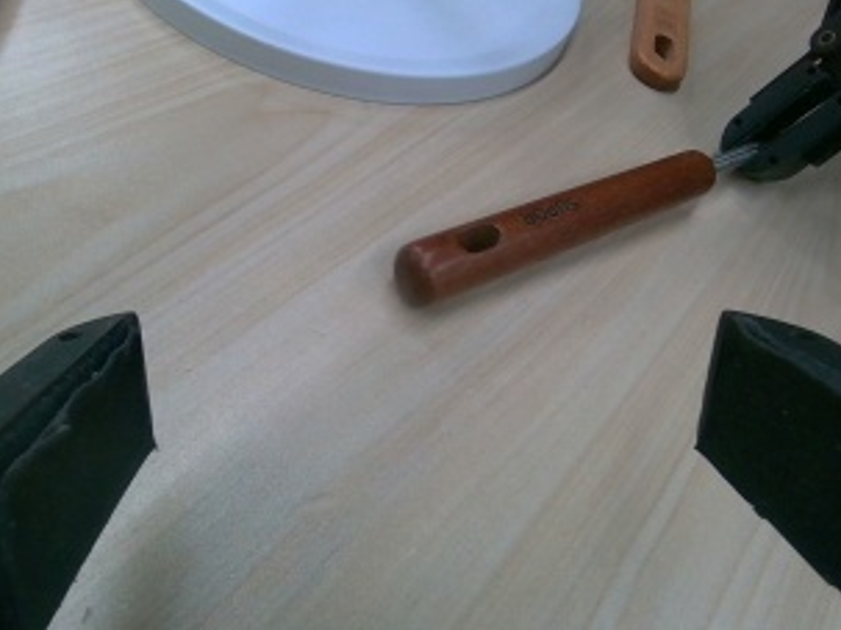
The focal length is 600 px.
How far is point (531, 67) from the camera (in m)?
0.23
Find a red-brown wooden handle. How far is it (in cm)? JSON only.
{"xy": [550, 223], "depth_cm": 17.2}
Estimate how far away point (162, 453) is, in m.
0.13
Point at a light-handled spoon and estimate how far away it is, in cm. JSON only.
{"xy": [659, 29], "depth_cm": 26.9}
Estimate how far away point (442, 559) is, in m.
0.13
